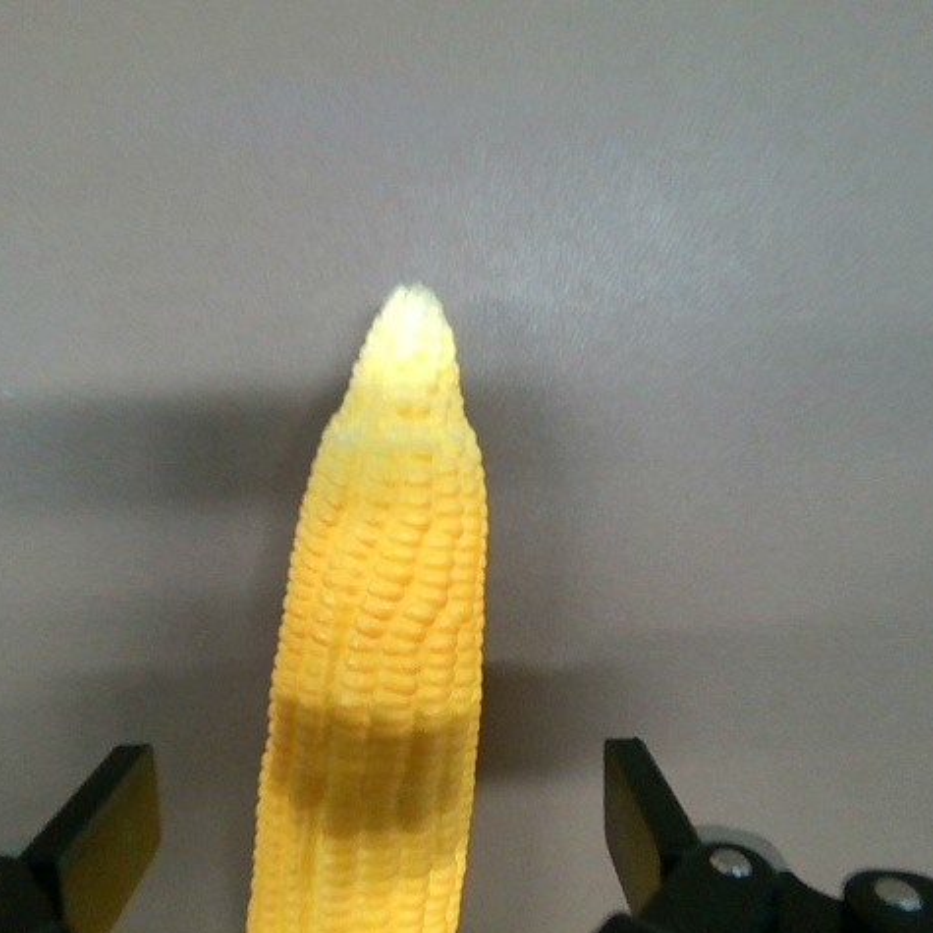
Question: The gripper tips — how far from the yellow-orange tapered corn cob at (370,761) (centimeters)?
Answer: 1.2

